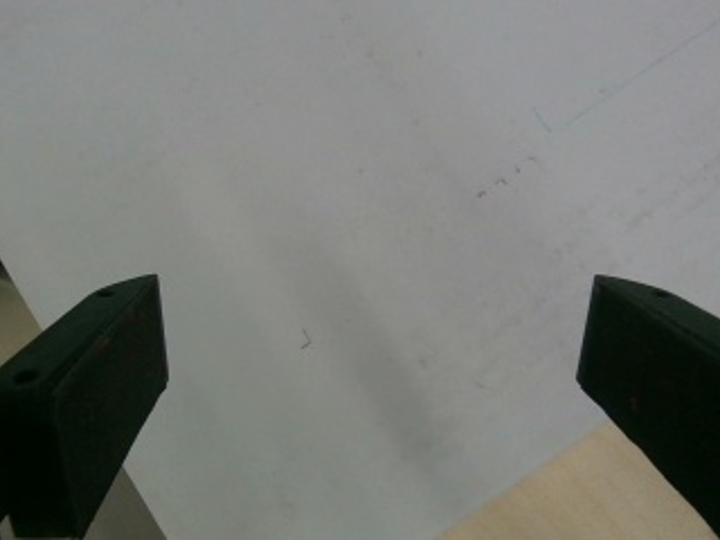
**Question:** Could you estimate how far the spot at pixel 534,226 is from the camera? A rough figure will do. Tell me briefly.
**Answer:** 9 inches.

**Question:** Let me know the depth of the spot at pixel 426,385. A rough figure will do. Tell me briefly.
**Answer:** Close to 9 inches.

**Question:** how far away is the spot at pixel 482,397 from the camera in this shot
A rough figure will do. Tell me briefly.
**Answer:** The spot at pixel 482,397 sits about 9 inches away.

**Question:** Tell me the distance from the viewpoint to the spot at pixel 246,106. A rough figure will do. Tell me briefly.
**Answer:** Looks like 9 inches.

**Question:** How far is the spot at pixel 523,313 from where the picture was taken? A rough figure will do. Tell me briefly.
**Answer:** Estimated at 9 inches.

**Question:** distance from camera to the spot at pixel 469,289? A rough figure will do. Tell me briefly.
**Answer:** Depth: 9 inches.

